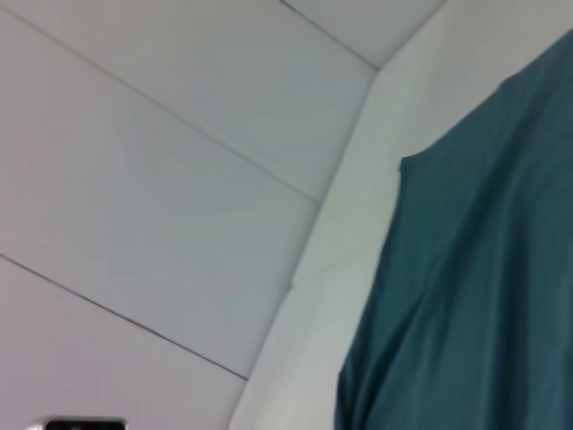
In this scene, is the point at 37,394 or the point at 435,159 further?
the point at 37,394

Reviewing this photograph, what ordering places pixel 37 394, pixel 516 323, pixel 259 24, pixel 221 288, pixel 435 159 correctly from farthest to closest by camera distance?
pixel 259 24
pixel 221 288
pixel 37 394
pixel 435 159
pixel 516 323

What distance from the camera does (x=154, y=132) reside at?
3.463 ft

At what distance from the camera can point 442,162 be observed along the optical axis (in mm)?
685

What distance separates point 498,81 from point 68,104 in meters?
0.743

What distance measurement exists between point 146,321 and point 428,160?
54.5 centimetres

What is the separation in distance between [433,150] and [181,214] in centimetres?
50.3

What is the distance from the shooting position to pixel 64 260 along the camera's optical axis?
0.916m

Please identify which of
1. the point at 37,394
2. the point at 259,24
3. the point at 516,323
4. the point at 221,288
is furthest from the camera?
the point at 259,24

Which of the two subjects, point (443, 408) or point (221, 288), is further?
point (221, 288)

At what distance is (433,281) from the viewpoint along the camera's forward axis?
524 mm

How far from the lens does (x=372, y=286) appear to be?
2.207ft

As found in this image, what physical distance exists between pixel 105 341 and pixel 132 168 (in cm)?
31.7

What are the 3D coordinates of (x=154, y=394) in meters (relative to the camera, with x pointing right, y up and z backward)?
(-0.228, -0.294, -0.910)

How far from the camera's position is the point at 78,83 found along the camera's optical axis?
102.6 cm

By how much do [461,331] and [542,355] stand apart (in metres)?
0.099

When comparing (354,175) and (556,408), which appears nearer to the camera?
(556,408)

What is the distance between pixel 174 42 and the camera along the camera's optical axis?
1.135m

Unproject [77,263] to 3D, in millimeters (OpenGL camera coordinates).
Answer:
(-362, -78, -923)

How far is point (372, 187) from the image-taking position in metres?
0.909

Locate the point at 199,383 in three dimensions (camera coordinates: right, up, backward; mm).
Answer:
(-160, -287, -942)

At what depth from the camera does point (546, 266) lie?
1.345 ft

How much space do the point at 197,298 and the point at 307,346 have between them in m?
0.280
